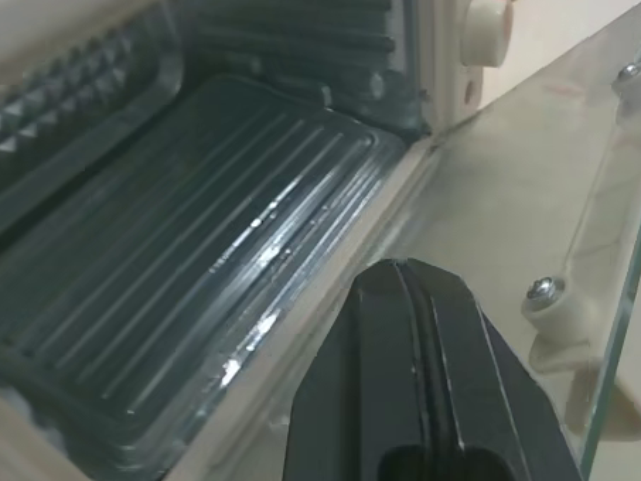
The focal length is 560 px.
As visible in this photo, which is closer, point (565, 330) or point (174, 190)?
point (565, 330)

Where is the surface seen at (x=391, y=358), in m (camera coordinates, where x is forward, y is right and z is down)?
(0.067, 0.009, 0.014)

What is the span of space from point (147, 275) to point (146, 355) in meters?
0.046

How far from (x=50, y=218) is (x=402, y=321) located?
0.270 meters

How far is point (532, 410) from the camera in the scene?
0.205 feet

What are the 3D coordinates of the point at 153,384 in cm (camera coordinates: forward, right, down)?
(22.5, -6.6, 5.7)

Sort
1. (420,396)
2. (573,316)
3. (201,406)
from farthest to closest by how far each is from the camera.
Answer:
(201,406) → (573,316) → (420,396)

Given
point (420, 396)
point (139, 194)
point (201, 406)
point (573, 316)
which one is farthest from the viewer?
point (139, 194)

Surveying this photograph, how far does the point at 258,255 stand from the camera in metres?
0.272

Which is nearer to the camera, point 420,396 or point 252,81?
point 420,396

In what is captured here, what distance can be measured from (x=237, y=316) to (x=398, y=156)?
135 millimetres

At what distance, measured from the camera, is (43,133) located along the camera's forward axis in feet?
1.022

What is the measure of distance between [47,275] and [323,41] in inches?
7.59

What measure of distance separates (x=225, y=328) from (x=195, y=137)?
0.472 feet

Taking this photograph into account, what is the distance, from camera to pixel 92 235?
0.940ft

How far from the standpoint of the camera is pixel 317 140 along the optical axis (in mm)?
333

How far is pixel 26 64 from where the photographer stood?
10.3 cm

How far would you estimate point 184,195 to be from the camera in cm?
30.7

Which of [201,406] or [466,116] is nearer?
[201,406]

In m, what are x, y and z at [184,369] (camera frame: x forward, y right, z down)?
(0.229, -0.054, 0.052)

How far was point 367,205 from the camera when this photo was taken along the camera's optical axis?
11.29 inches

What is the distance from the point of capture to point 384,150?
32.0 cm

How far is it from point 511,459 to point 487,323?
0.021 meters
